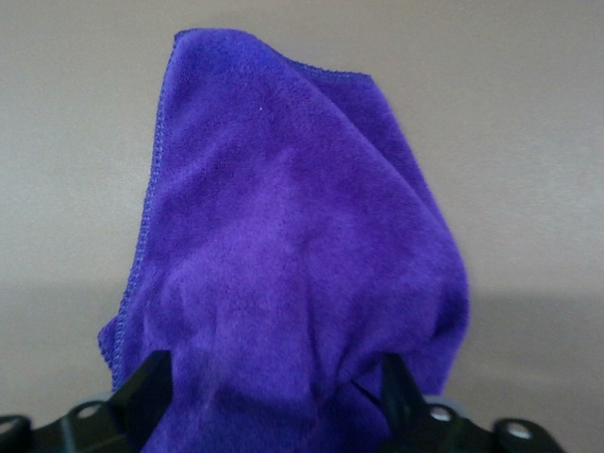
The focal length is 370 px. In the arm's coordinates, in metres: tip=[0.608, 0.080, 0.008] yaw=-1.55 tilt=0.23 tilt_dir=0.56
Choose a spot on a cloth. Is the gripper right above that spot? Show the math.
Cloth: at (293, 264)
Spot straight below the gripper: (280, 360)
Error right in the picture ≈ 0.007 m
Error up in the picture ≈ 0.043 m
Picture right, in the arm's axes = (cos(yaw), sin(yaw)) = (cos(-1.55), sin(-1.55)) = (0.021, -1.000)
Picture up, in the arm's axes = (-sin(yaw), cos(yaw)) = (1.000, 0.021)
Move = error right × picture right + error up × picture up = 0.007 × (0.021, -1.000) + 0.043 × (1.000, 0.021) = (0.043, -0.006) m
Goal = tip + move = (0.608, 0.080) + (0.043, -0.006) = (0.651, 0.074) m
Distance to move = √(0.043² + (-0.006)²) = 0.043 m
Lined up (within 0.02 m)? 0.043 ≥ 0.02, so no
